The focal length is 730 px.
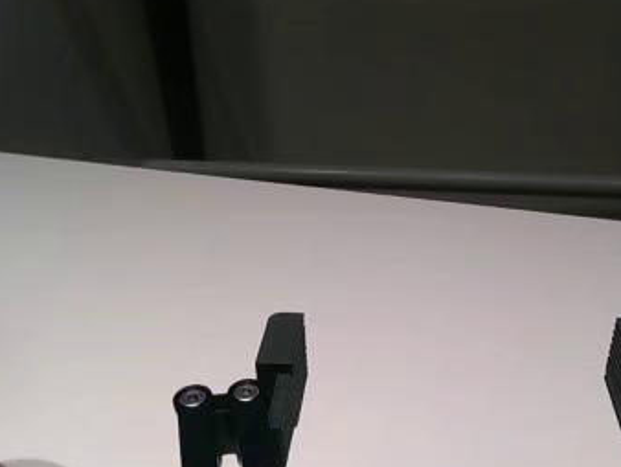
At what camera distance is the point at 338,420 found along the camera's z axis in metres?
0.308

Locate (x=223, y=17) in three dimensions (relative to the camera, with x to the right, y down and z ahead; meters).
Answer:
(-0.108, -0.276, 0.953)

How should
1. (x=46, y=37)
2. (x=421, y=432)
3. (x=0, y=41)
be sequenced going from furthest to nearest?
(x=46, y=37), (x=0, y=41), (x=421, y=432)

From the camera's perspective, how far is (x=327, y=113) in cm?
97.9

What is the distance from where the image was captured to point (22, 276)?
1.412 ft

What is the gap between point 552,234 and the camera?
1.383 ft

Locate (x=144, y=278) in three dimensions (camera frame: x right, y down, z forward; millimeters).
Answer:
(-91, 25, 418)

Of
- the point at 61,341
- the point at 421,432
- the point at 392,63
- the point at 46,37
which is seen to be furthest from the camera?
the point at 392,63

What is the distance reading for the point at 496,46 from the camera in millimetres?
879

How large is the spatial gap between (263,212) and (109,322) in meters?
0.131

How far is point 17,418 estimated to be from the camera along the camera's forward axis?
32.8 centimetres

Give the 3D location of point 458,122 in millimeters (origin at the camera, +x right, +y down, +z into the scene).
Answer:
(196, -147, 941)

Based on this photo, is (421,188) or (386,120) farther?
(386,120)

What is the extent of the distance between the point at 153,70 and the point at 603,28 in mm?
592

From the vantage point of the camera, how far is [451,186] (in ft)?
2.601

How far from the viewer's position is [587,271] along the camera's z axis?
385mm

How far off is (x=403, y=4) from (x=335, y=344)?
633mm

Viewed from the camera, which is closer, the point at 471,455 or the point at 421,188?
the point at 471,455

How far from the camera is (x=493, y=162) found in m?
0.962

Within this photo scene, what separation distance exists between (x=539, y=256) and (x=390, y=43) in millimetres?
566

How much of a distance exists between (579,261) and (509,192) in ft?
1.295

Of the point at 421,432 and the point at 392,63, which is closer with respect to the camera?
the point at 421,432

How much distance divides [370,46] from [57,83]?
14.40 inches
